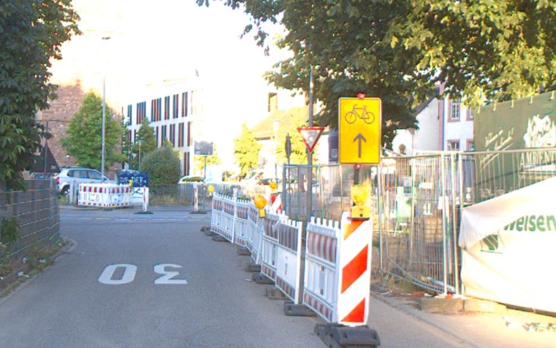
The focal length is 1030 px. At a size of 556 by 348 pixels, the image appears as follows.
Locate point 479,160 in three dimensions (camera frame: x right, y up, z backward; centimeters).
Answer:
(300, 19, -1577)

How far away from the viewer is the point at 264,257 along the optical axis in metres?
18.9

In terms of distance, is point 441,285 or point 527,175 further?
point 441,285

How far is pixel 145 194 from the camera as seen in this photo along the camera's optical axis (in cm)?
4723

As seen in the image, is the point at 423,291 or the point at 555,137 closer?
the point at 555,137

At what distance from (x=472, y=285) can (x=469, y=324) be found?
158 cm

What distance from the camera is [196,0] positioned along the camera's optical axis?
1710 cm

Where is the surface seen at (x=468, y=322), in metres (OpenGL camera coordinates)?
(2.20, -1.65, -12.23)

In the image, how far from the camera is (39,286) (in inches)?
596

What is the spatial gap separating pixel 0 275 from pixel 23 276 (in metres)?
1.28

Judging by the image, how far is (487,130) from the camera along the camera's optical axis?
50.7 feet

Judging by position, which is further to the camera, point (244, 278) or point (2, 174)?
point (244, 278)

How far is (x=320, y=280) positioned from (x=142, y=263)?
7.80m

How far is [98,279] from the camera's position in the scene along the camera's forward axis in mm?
16145

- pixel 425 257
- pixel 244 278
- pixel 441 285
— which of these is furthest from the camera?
pixel 425 257

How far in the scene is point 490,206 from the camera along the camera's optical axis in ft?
43.5

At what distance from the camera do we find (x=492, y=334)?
1134 centimetres

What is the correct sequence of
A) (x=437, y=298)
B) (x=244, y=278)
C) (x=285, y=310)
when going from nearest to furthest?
(x=285, y=310) → (x=437, y=298) → (x=244, y=278)

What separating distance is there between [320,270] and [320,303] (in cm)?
45

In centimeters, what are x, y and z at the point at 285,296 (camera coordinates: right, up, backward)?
(10, -164, -1452)

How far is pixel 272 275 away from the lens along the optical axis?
1642 cm

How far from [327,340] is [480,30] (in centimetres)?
712

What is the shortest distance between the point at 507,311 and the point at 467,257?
2.78 ft
